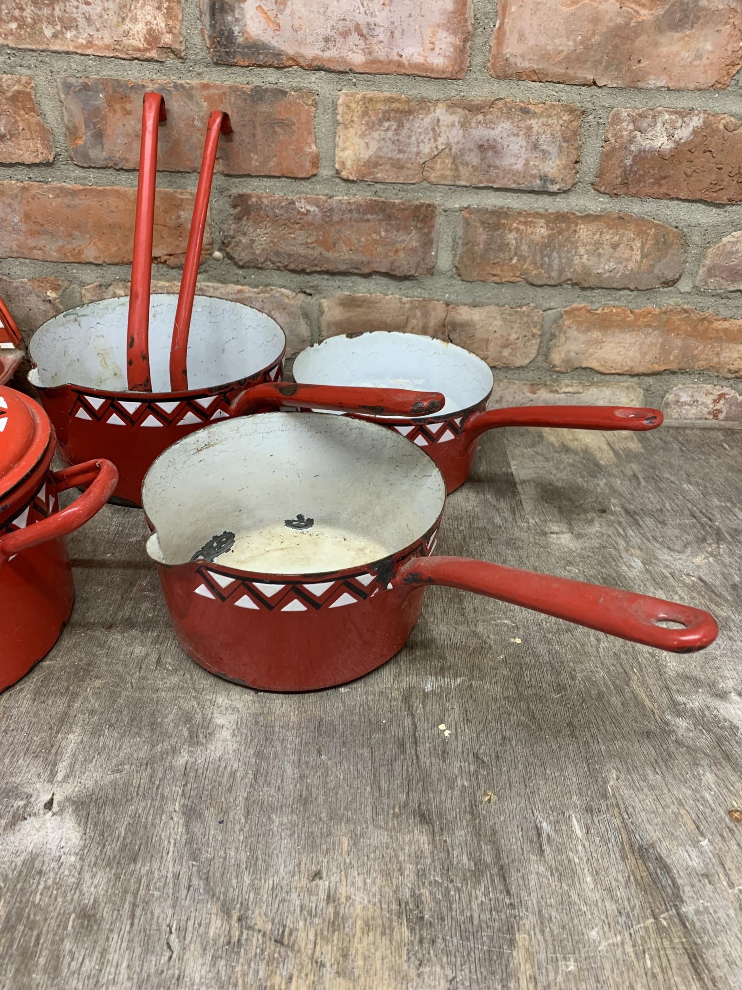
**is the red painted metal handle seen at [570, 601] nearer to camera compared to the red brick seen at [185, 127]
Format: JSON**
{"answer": true}

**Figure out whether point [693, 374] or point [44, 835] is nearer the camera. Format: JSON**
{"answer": "point [44, 835]"}

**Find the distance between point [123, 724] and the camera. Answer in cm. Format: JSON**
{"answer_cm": 56.1}

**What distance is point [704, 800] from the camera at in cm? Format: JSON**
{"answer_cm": 53.5}

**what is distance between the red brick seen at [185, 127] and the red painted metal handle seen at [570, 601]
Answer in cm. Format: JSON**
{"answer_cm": 48.1}

